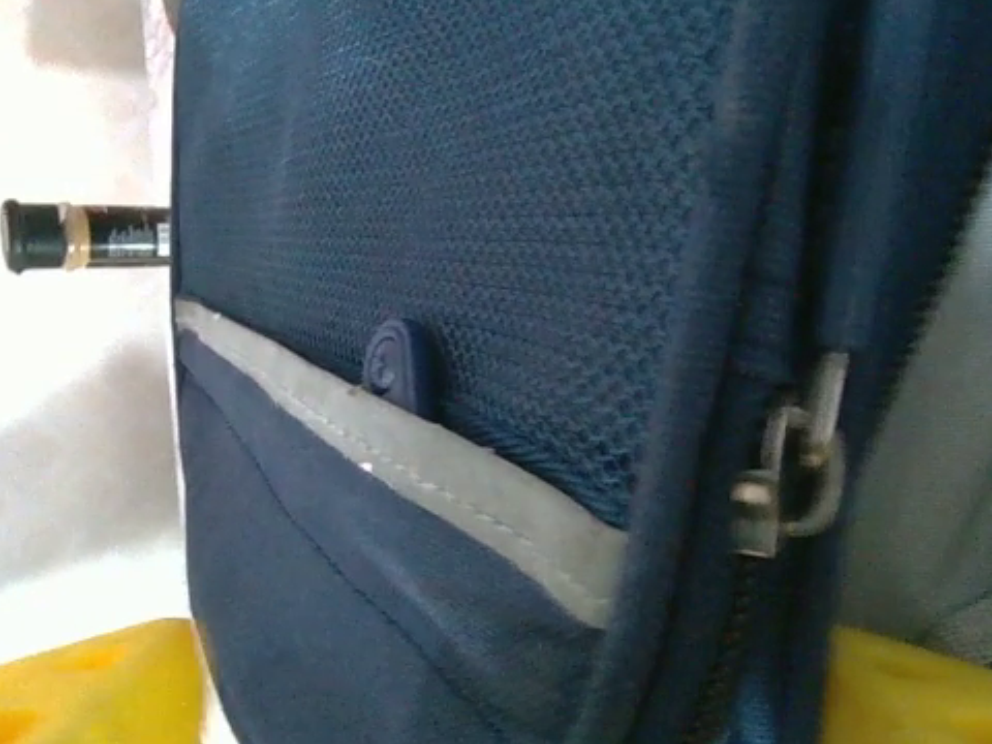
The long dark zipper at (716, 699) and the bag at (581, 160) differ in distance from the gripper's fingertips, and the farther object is the bag.
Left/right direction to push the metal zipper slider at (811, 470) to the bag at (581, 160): left.
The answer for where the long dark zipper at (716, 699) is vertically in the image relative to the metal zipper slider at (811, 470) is down.
